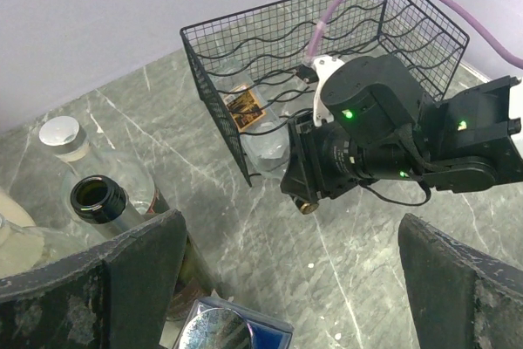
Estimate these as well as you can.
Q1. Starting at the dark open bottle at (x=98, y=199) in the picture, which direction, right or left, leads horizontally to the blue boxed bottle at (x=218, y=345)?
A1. right

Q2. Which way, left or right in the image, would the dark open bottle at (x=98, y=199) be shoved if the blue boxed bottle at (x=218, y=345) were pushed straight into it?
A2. left

